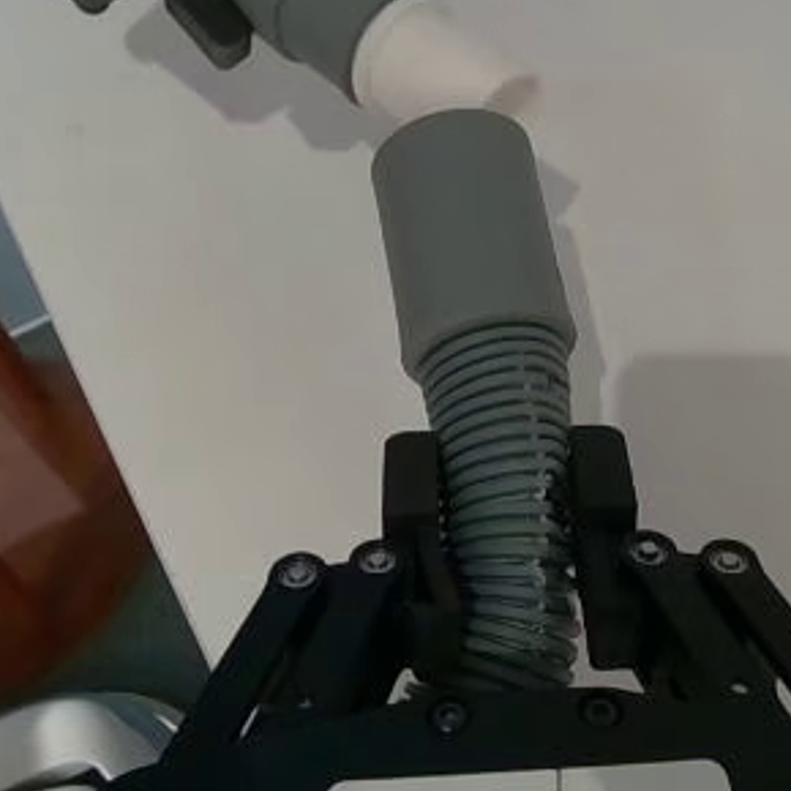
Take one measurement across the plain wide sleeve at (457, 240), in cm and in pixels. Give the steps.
Physical size: about 2.7 cm
Edge pixels: (388, 256), (547, 220)
Apparent size = sqrt((547 - 388)^2 + (256 - 220)^2) = 163 px
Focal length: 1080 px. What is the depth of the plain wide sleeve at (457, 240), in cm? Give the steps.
Distance from the camera = focal length * physical size / apparent size = 1080 * 2.7 / 163 = 17.9 cm
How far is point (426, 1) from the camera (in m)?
0.181
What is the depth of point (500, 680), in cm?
15.0
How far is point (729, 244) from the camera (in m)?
0.270
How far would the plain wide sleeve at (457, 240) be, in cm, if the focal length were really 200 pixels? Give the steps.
Distance from the camera = focal length * physical size / apparent size = 200 * 2.7 / 163 = 3.3 cm
